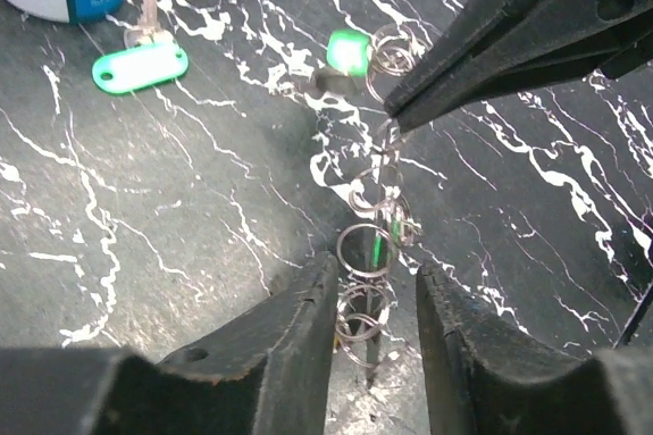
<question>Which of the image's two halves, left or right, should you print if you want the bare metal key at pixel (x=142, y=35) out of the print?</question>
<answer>right</answer>
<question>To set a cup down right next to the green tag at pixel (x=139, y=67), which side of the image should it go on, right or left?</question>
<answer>left</answer>
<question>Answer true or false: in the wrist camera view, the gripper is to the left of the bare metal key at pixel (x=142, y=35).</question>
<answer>false</answer>
